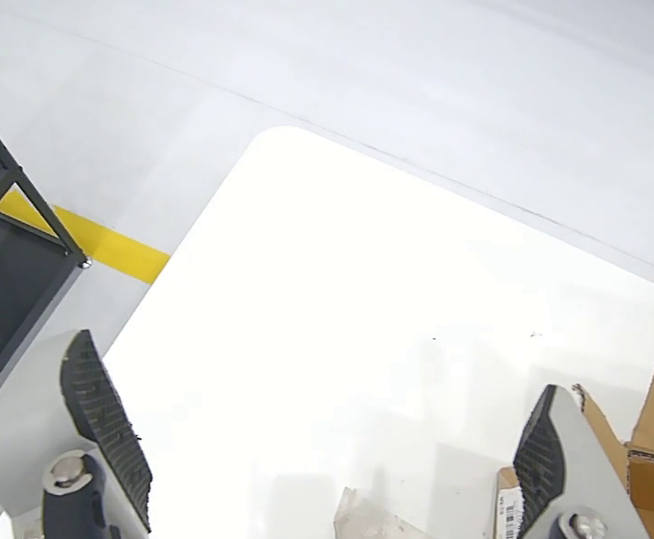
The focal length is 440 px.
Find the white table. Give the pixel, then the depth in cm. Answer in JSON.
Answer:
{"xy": [329, 276], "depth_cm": 48.0}

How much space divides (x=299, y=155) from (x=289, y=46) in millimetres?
1189

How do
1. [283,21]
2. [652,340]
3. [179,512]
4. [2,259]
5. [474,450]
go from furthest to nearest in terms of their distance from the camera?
[283,21] > [2,259] > [652,340] > [474,450] > [179,512]

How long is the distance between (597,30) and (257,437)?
6.860 feet

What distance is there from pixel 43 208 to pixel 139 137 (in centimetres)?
49.1

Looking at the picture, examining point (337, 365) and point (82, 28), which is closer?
point (337, 365)

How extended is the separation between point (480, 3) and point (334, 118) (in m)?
0.841

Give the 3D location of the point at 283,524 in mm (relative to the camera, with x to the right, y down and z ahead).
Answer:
(-37, 221, 347)

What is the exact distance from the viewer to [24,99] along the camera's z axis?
1.354 metres

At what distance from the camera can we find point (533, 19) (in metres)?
1.806

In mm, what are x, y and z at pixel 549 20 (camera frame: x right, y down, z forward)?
(825, -921, 1817)

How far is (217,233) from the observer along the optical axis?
487mm

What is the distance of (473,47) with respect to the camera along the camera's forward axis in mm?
1685

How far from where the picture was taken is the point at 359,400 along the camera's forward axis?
415 mm

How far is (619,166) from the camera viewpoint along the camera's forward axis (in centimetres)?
149.7

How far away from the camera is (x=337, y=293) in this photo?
47.1 centimetres

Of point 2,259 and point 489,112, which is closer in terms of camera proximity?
point 2,259

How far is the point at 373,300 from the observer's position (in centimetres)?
47.3
